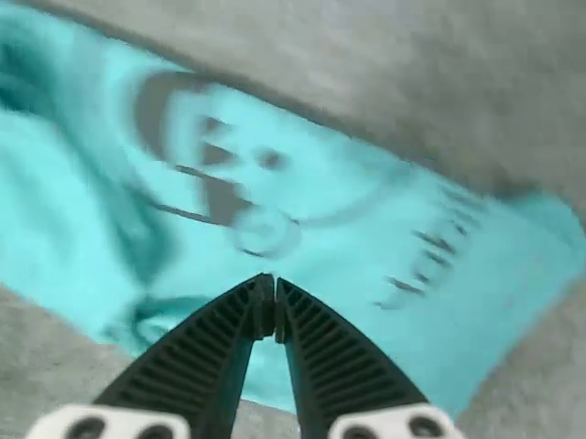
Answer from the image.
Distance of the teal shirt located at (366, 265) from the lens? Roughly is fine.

about 0.20 meters

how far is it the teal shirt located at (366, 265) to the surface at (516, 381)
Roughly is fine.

about 0.11 meters

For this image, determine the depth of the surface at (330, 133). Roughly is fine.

about 0.17 meters

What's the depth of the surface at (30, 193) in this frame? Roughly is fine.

about 0.18 meters

